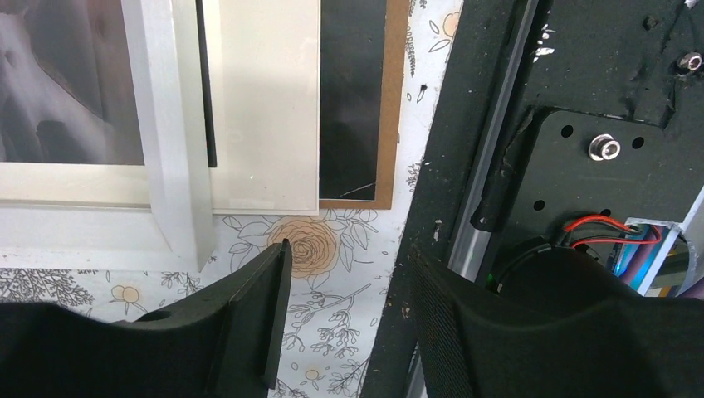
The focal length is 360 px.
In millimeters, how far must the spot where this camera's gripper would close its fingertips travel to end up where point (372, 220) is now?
51

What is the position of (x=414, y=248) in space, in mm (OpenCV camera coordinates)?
(25, 19, 149)

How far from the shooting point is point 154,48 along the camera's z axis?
5.07 inches

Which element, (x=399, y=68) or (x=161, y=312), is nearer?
(x=161, y=312)

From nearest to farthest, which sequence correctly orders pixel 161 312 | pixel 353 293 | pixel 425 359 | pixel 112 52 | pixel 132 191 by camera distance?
pixel 161 312, pixel 425 359, pixel 112 52, pixel 132 191, pixel 353 293

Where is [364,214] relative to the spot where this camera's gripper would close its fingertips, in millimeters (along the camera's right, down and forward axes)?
(8, -12, 46)

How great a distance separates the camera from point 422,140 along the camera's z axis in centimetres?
18.3

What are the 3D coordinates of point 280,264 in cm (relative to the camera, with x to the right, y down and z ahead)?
(-2.6, 2.2, 12.5)

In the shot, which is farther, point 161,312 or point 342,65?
point 342,65

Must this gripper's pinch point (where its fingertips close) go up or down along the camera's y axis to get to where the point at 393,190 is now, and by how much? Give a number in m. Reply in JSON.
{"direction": "up", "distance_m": 0.025}

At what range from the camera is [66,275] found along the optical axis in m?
0.197

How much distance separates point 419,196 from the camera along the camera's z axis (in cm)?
20.9

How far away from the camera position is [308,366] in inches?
9.26

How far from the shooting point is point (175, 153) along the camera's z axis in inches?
5.64

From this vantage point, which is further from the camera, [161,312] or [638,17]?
[638,17]

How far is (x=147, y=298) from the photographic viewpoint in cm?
20.6

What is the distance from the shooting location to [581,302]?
15.4 centimetres

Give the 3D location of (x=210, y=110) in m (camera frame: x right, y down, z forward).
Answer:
(-0.068, -0.044, 0.169)

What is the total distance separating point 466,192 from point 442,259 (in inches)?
1.85

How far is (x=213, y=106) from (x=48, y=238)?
0.094m

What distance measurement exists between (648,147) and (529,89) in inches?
2.96

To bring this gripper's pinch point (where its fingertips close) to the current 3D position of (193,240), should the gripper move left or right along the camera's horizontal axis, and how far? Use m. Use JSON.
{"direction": "left", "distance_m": 0.069}

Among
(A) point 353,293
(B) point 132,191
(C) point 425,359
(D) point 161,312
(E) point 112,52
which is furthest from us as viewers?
(A) point 353,293

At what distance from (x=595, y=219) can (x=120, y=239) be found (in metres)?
0.247

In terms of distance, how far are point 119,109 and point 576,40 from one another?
0.218m

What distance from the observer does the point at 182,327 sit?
5.8 centimetres

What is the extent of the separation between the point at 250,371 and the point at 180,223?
0.284 ft
